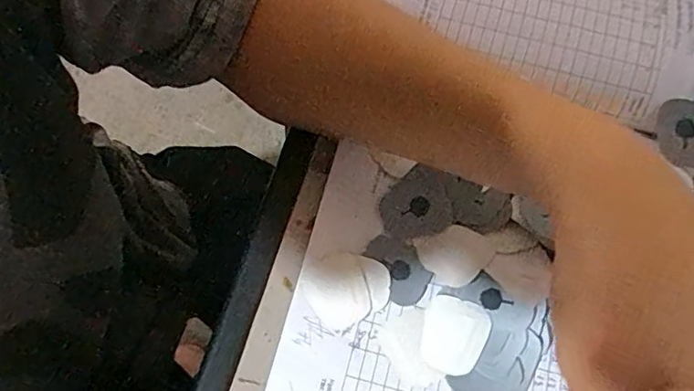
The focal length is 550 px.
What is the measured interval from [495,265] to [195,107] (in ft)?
3.363

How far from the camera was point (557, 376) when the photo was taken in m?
0.292

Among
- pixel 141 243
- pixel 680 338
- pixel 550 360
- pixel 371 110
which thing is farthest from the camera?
pixel 141 243

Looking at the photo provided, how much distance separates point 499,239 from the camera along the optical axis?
0.293 m

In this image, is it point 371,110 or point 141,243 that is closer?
point 371,110

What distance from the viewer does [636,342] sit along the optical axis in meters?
0.183

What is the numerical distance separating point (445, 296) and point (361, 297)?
45 mm

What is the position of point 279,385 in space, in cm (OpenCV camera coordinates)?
(-3.4, 9.7, 28.4)

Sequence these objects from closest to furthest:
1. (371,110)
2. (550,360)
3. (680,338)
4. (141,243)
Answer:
(680,338) < (371,110) < (550,360) < (141,243)

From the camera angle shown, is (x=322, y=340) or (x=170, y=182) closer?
(x=322, y=340)

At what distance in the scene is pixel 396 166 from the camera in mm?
325

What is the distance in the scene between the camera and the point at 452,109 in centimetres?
23.2

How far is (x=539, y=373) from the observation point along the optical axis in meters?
0.291

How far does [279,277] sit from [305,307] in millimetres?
25

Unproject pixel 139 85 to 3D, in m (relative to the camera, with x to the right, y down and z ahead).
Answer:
(-0.447, -0.237, 1.193)

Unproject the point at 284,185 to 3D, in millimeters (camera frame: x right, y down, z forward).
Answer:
(-39, -6, 343)

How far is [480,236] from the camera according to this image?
0.974 ft

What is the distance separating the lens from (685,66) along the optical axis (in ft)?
1.052

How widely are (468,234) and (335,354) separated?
96 millimetres

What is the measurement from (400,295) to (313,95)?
0.116 m

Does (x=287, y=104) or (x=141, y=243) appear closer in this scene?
(x=287, y=104)

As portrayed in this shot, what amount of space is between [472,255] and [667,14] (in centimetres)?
19.3

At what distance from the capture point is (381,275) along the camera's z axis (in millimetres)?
302
